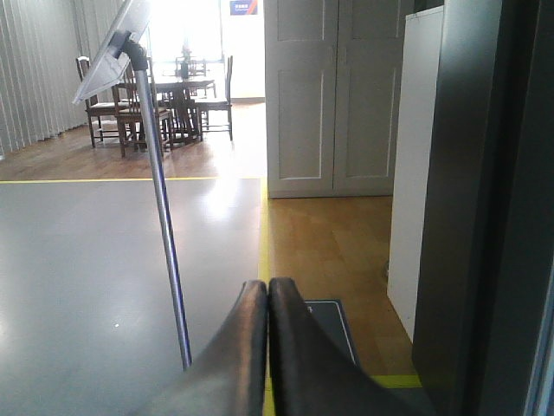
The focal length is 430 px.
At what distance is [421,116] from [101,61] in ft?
3.142

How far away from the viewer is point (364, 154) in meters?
2.831

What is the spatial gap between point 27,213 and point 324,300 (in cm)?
212.2

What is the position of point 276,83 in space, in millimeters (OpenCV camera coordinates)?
(71, -654, 2669)

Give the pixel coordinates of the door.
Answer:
(485, 217)

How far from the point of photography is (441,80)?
1.065 meters

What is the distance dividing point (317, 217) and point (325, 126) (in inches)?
24.00

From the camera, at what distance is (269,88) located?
267.7cm

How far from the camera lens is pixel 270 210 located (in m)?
2.720

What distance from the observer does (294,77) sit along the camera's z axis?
2.641 metres

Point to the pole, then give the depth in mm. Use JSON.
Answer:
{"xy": [169, 260], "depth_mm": 888}

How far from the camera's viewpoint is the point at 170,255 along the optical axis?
888 mm

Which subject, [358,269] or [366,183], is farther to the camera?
[366,183]

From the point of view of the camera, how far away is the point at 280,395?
0.264ft

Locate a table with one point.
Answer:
(177,86)

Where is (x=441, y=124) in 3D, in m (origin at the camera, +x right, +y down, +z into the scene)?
(0.433, -0.157, 1.054)

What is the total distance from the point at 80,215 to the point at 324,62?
1.803 m

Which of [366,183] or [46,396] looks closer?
[46,396]

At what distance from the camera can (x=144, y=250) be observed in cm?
223.1

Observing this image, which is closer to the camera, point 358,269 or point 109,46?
point 109,46
